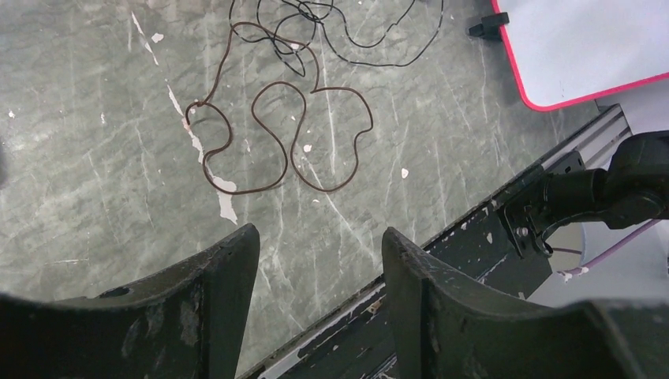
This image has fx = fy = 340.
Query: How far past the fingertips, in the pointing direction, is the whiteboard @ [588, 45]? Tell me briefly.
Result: About 28.6 cm.
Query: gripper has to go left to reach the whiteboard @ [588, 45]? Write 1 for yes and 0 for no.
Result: 0
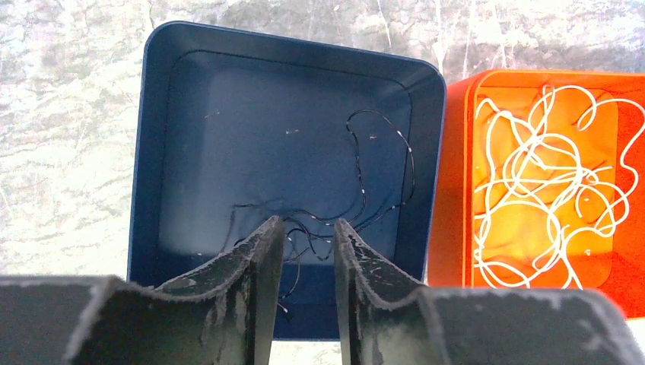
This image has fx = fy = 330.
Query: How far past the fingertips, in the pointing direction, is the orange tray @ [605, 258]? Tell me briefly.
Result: About 5.9 cm.
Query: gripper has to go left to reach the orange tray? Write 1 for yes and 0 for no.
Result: 0
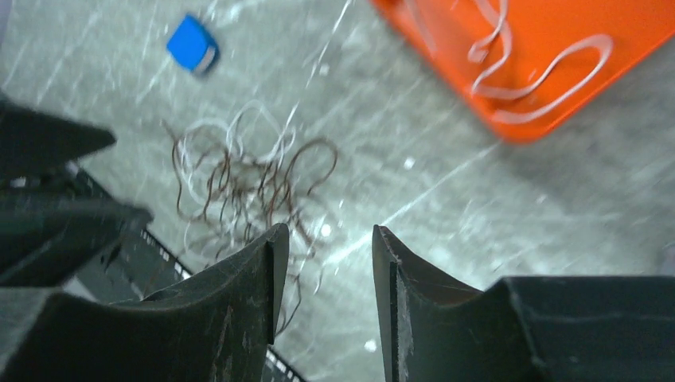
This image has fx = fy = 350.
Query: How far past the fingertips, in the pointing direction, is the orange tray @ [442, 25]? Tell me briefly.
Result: About 18.3 cm.
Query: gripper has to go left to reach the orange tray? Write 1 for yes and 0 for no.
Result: 0
